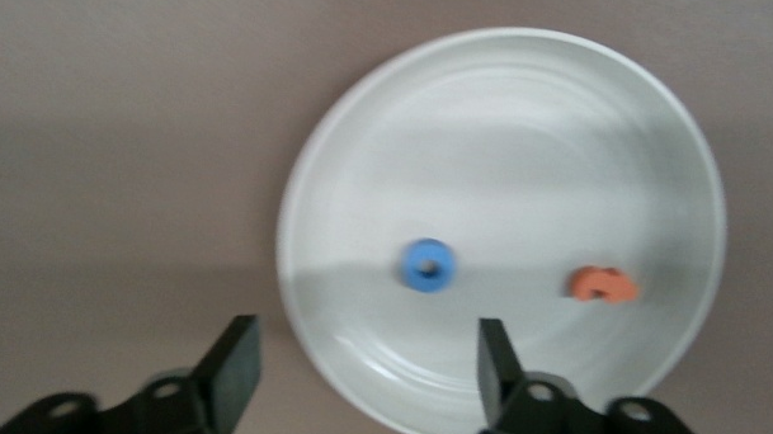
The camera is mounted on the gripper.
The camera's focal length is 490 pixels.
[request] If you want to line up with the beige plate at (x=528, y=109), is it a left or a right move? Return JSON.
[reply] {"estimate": "right"}
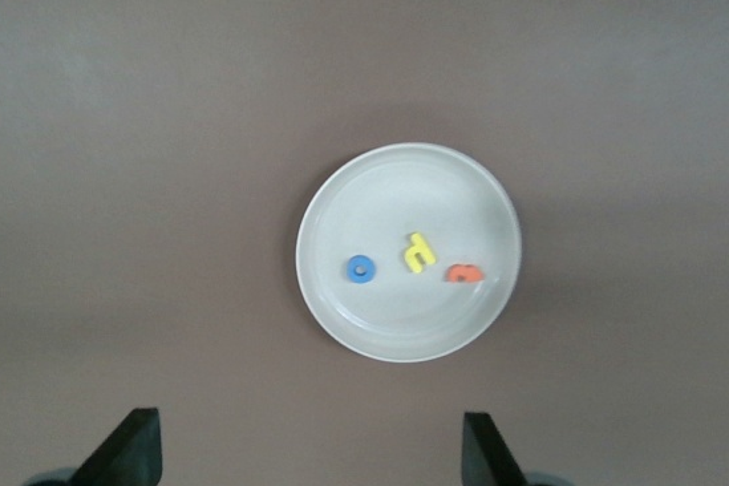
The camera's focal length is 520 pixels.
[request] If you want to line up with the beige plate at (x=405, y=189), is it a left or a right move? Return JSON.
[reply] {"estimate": "right"}
